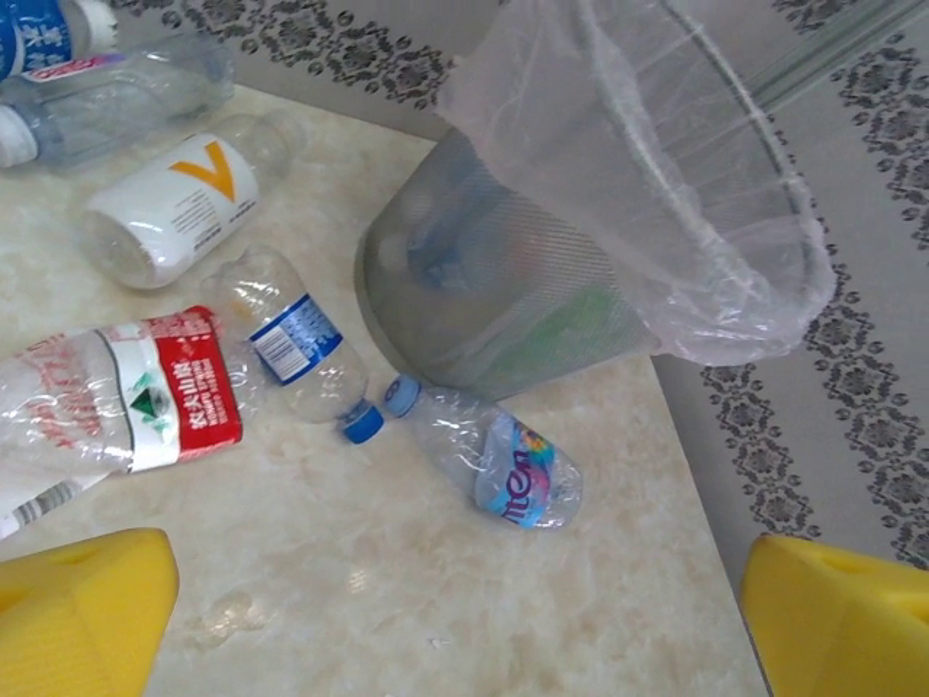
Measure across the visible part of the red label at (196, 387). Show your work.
Physical size ≈ 8.2 cm
Edges: (177, 314), (213, 449)
Apparent size = √((213 - 177)² + (449 - 314)²) = 140 px
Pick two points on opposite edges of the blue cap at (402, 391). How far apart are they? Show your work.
Physical size ≈ 3.1 cm
Edges: (392, 413), (410, 377)
Apparent size = √((410 - 392)² + (413 - 377)²) = 40 px
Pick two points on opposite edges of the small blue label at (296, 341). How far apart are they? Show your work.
Physical size ≈ 4.0 cm
Edges: (278, 317), (315, 365)
Apparent size = √((315 - 278)² + (365 - 317)²) = 61 px
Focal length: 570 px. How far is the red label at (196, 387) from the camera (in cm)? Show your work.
Depth = focal length · physical size / apparent size = 570 · 8.2 / 140 = 33.4 cm
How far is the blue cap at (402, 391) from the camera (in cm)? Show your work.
Depth = focal length · physical size / apparent size = 570 · 3.1 / 40 = 44.2 cm
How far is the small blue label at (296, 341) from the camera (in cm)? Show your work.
Depth = focal length · physical size / apparent size = 570 · 4.0 / 61 = 37.4 cm
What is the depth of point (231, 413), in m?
0.340
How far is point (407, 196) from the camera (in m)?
0.442
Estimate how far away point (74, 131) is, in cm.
35.7
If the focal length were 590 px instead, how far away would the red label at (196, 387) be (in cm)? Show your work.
Depth = focal length · physical size / apparent size = 590 · 8.2 / 140 = 34.6 cm
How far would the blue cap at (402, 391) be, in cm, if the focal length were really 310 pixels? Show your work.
Depth = focal length · physical size / apparent size = 310 · 3.1 / 40 = 24.0 cm
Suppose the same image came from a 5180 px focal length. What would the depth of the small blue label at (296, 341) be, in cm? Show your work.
Depth = focal length · physical size / apparent size = 5180 · 4.0 / 61 = 339.7 cm
